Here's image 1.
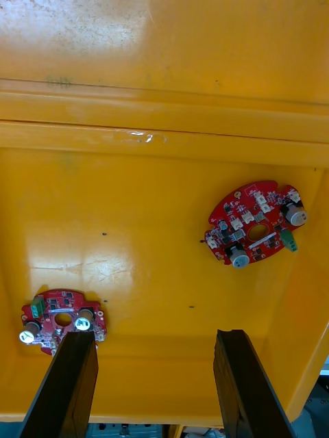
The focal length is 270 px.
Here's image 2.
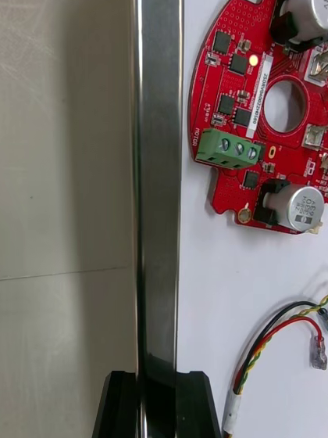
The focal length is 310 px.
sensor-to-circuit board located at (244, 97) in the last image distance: 130 millimetres
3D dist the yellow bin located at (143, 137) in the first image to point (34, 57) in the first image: 113 millimetres
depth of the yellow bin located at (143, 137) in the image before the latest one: 156 millimetres
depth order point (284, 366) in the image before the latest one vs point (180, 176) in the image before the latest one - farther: point (284, 366) in the image before the latest one
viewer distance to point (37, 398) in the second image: 130 millimetres
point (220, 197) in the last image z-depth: 137 millimetres
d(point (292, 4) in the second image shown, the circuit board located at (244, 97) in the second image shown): 37 millimetres
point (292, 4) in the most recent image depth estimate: 121 millimetres
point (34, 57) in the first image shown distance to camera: 194 millimetres
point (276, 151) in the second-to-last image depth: 161 millimetres
